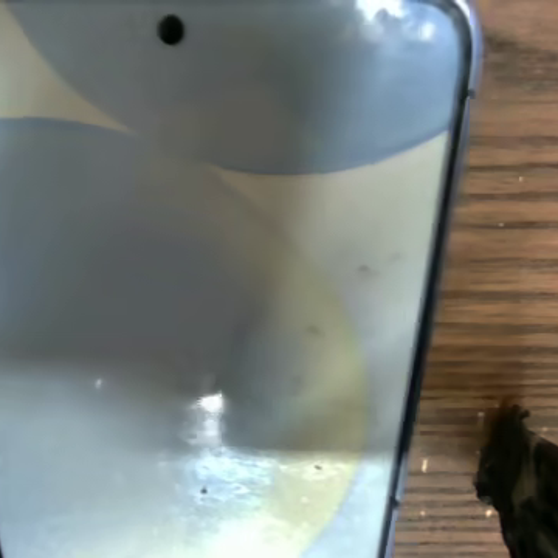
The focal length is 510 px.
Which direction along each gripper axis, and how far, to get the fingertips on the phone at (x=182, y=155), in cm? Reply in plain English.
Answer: 0.5 cm left, 5.7 cm up and 0.1 cm back, relative to the hand.
